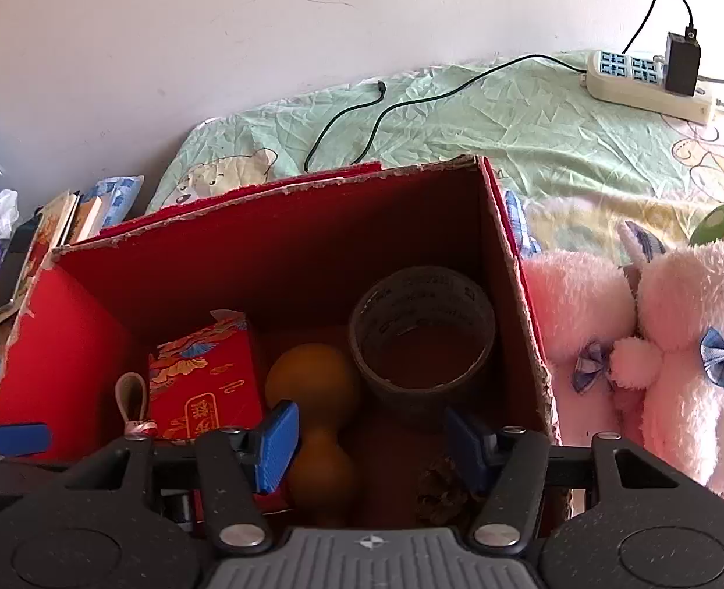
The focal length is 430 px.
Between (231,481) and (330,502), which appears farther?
(330,502)

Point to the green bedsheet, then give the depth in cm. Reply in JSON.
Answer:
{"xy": [490, 124], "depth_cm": 43.5}

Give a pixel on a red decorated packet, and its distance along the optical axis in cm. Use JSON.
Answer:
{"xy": [210, 386], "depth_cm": 25.5}

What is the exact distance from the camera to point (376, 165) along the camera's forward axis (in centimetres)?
21.6

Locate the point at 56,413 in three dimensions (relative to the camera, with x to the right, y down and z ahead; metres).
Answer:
(-0.211, 0.080, 0.237)

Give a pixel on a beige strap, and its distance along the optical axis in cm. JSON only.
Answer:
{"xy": [132, 392], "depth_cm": 27.3}

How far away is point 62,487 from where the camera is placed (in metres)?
0.059

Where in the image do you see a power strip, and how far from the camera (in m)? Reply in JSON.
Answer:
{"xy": [647, 77], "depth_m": 0.386}

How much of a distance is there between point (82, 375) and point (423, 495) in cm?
25.1

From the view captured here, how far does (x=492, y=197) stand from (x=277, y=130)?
0.419 meters

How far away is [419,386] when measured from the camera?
0.274 metres

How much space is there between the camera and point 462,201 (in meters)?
0.221

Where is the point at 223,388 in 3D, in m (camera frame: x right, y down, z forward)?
(-0.085, 0.057, 0.252)

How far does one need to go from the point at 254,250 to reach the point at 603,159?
1.103ft

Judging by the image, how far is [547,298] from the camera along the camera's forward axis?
18.9cm

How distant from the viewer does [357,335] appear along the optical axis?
9.58 inches

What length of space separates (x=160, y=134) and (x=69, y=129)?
185 millimetres

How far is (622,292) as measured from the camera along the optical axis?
18.5 centimetres

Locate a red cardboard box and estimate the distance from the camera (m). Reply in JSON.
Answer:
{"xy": [82, 287], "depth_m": 0.282}

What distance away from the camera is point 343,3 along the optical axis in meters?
0.474

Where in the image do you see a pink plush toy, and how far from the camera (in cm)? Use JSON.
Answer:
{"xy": [682, 345], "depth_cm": 14.9}

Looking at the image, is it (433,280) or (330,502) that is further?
(433,280)

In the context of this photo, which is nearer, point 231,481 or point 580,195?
point 231,481
